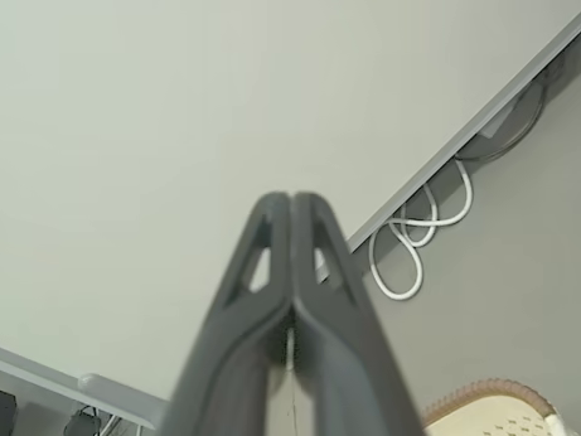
From where the picture was taken, pixel column 415, row 33 is about 683 mm away.
Straight-line distance, pixel column 67, row 416 to pixel column 3, row 429: 497 mm.
Along the camera's viewing axis, pixel column 455, row 261 is 787 mm out.
When pixel column 437, row 17 and pixel column 231, row 216 are compared by camera distance, the farther is pixel column 231, row 216.
Between pixel column 3, row 429 and pixel column 67, row 416, the greater distance from the camera belongs to pixel column 3, row 429.
From where the picture was taken, pixel column 550, row 298 is about 650 mm away.
The actual distance between pixel column 455, row 261 and pixel column 415, row 33 is close to 292 mm.
Pixel column 437, row 17 and pixel column 231, row 216 sit about 354 mm from each other.
